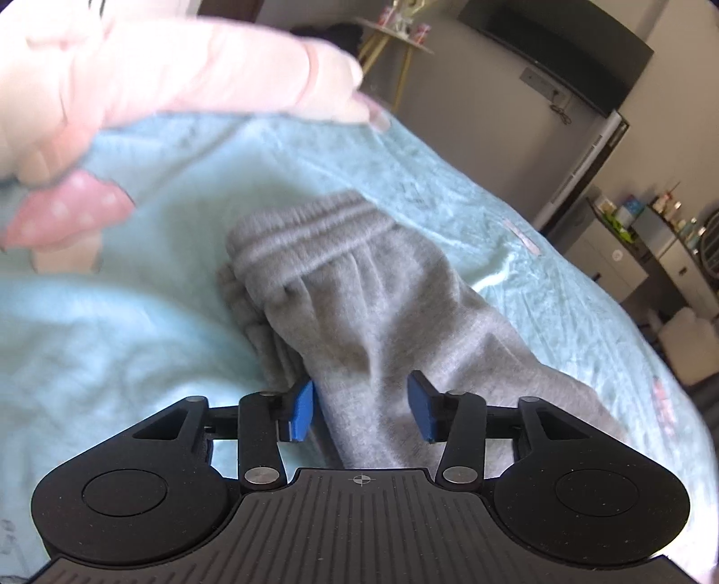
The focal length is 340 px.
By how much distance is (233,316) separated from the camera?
20.7cm

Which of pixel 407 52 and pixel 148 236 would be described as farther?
pixel 407 52

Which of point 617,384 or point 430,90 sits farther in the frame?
point 430,90

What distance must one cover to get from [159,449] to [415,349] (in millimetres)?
157

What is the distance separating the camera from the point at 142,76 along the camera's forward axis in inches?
9.63

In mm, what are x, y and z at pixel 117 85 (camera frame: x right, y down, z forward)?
(-249, -218, 225)

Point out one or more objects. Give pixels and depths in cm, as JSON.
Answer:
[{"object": "light teal bed sheet", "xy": [135, 337], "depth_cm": 16.8}, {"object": "tall grey cabinet", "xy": [583, 170], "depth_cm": 125.1}]

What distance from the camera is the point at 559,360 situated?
0.34 metres

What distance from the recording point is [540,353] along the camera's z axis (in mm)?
330

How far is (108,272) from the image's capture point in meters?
0.18

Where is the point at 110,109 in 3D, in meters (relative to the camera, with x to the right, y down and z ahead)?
(-0.261, -0.196, 0.237)

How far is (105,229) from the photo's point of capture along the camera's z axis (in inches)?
8.02

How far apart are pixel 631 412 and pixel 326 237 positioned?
46.1cm

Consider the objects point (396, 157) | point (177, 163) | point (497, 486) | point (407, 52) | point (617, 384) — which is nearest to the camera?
point (497, 486)

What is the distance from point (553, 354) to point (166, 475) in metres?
0.39

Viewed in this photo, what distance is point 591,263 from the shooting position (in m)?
1.26

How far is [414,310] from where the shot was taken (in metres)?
0.23

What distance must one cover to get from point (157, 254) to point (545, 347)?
38.8cm
